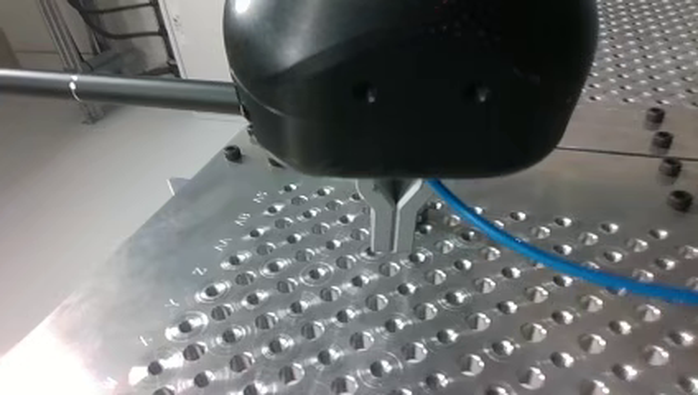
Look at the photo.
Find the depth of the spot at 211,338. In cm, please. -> The depth is 19 centimetres.
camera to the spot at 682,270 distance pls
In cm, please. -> Roughly 20 centimetres from the viewpoint.
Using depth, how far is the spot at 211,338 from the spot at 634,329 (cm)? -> Roughly 16 centimetres in a straight line.
